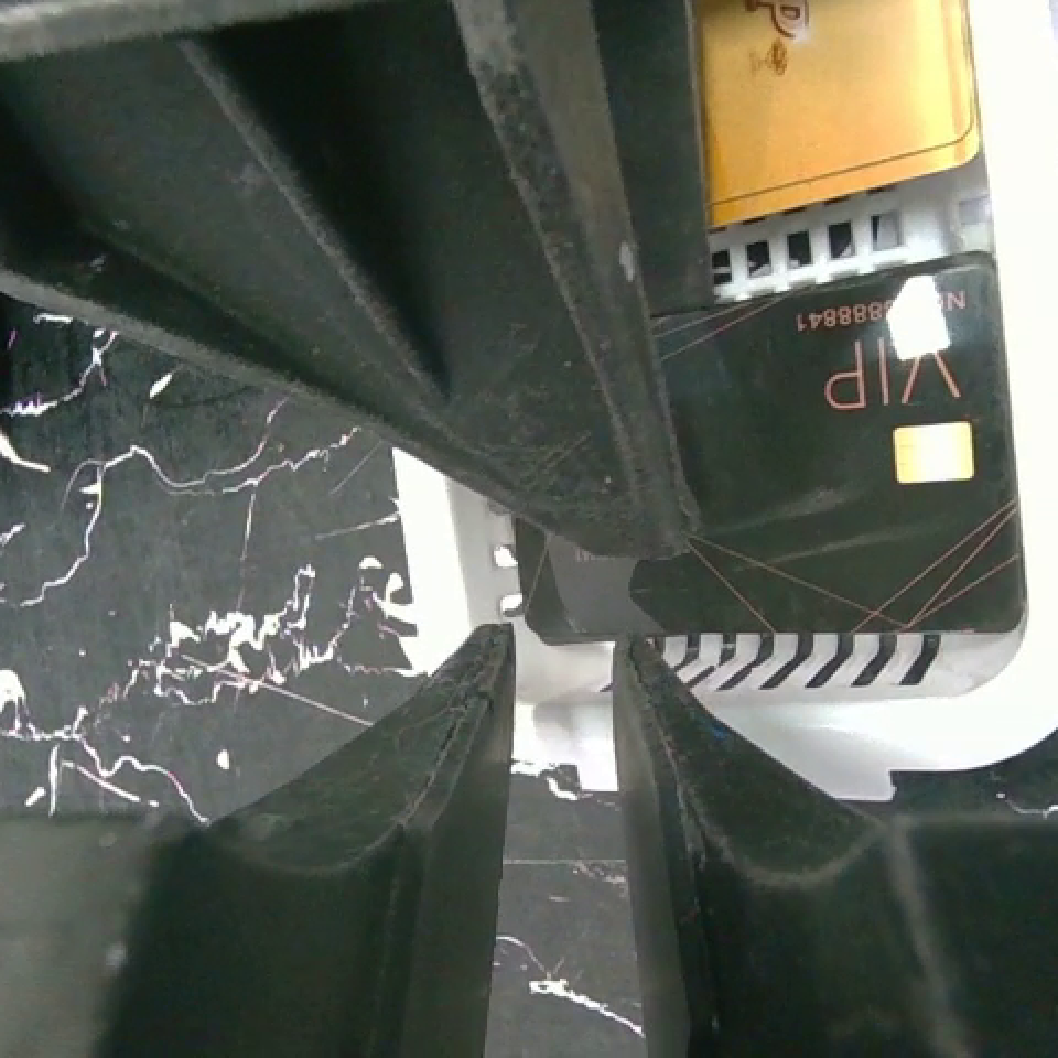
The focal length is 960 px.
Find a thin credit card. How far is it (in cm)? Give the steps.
Location: (834, 380)
Edges: (747, 303), (775, 630)
Size in the image = sqrt((775 - 747)**2 + (630 - 303)**2) = 328 px
Actual size ~ 5.4 cm
Distance from the camera = focal length * actual size / size in the image = 960 * 5.4 / 328 = 15.8 cm
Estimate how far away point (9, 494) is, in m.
0.294
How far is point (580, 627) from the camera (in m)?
0.176
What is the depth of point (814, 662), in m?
0.155
